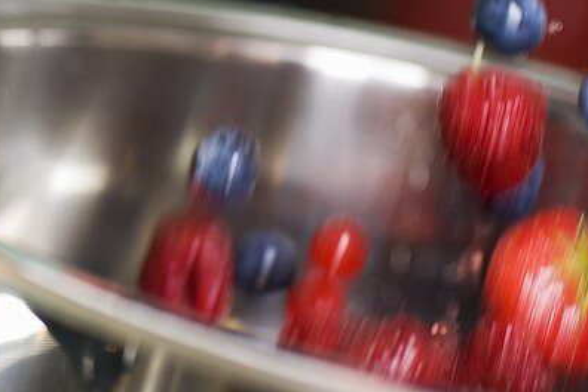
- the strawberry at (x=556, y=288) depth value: 40.5 cm
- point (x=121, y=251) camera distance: 42.7 cm
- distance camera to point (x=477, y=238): 43.0 cm
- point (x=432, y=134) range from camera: 42.7 cm
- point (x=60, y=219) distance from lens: 42.0 cm
